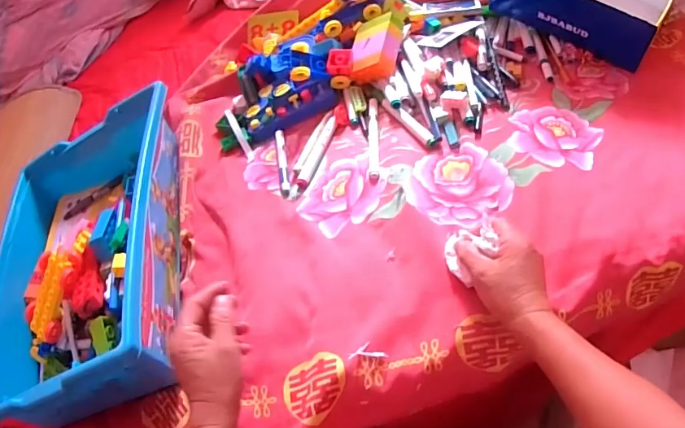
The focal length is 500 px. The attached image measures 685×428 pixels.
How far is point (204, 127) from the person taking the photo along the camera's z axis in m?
0.744

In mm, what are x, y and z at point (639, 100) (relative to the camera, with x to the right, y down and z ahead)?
(362, -159, 543)

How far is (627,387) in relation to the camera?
0.944ft

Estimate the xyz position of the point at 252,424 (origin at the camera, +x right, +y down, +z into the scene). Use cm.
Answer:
(-10.3, 20.9, 48.1)

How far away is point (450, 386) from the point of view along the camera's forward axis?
45.8cm

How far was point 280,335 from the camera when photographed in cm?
51.9

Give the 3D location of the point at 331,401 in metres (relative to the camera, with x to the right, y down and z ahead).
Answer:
(-0.016, 0.176, 0.456)

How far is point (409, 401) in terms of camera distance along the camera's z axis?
45.9cm

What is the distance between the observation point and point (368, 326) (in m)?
0.487

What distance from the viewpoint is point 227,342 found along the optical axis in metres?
0.385

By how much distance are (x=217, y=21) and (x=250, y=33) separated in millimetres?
235

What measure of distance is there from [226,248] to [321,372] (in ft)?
0.718

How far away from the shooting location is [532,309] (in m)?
0.395

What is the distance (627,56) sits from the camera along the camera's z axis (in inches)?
22.37
